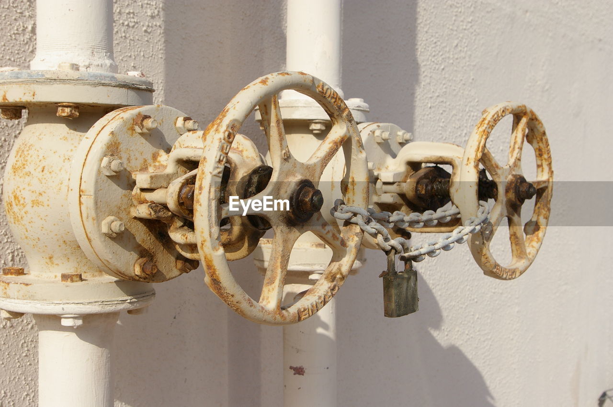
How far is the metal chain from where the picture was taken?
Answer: 1208 mm
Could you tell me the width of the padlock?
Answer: 41 mm
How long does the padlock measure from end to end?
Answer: 79 mm
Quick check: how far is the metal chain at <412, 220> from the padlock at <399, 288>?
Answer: 87 mm
